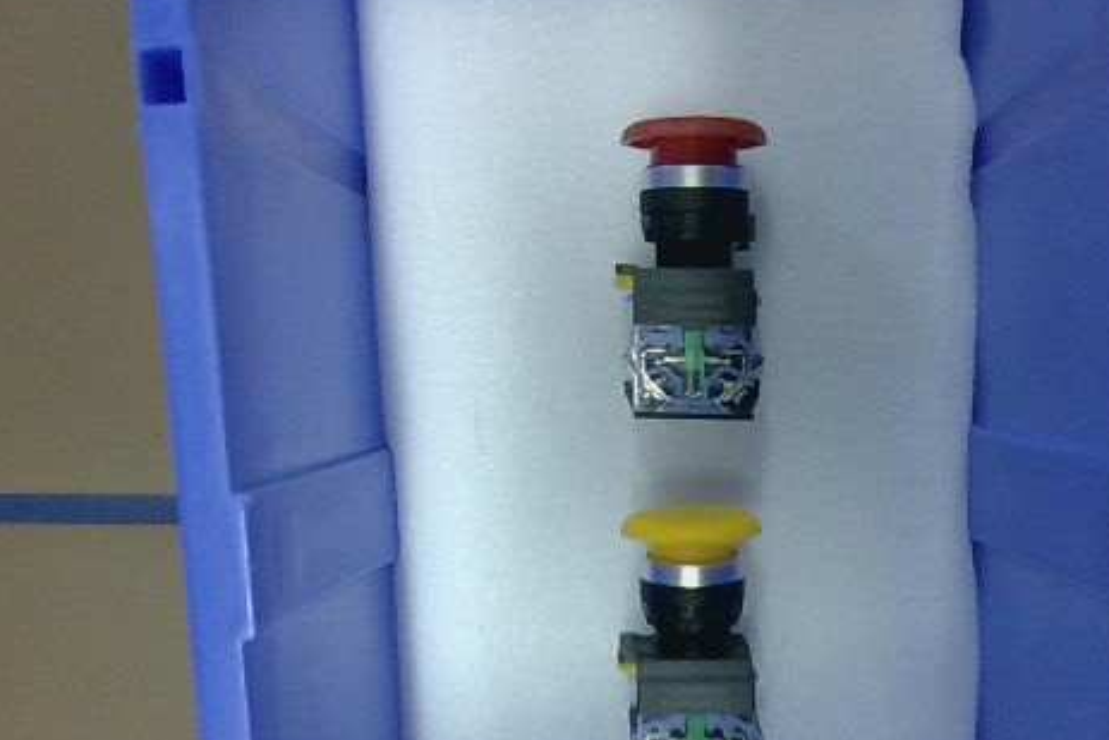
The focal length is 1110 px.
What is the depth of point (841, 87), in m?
0.28
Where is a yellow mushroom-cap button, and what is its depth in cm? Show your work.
Position in the image: (686, 535)
Edges: (626, 535), (755, 535)
Size in pixels = 755 - 626 = 129 px
Real size ≈ 3.3 cm
Distance = focal length · real size / size in pixels = 1110 · 3.3 / 129 = 28.4 cm
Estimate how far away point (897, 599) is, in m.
0.30
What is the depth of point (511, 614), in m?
0.30
